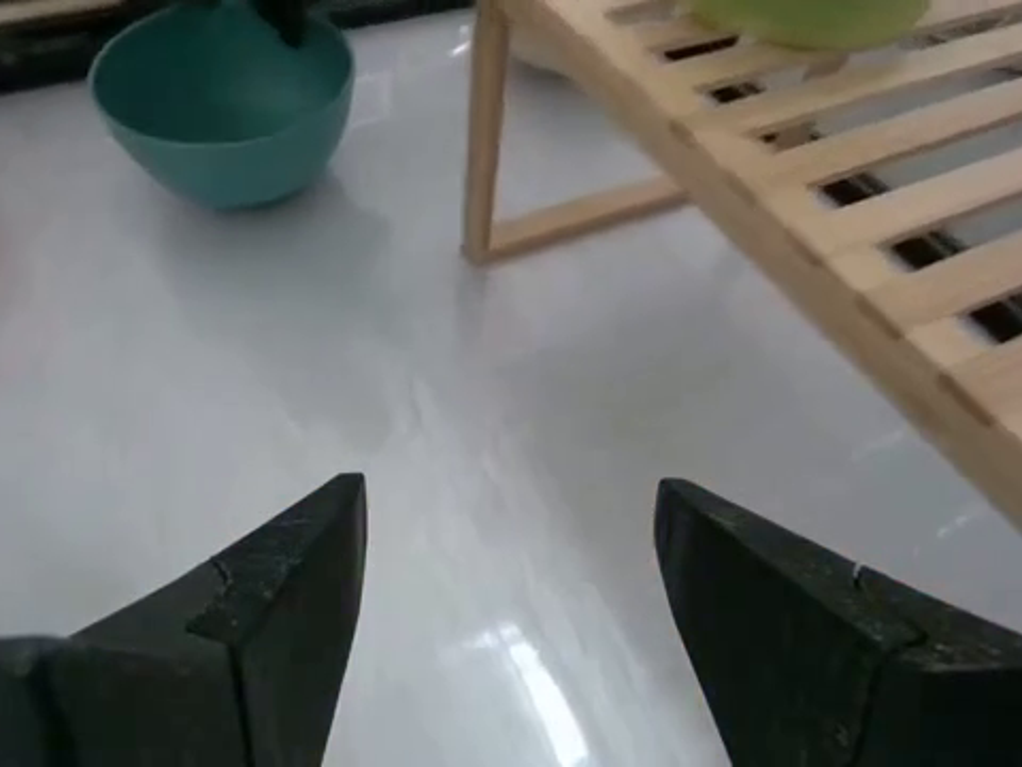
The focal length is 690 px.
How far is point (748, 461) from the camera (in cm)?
36.0
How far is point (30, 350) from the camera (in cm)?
38.4
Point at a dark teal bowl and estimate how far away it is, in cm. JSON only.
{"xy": [222, 103], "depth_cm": 46.6}
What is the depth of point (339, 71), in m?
0.439
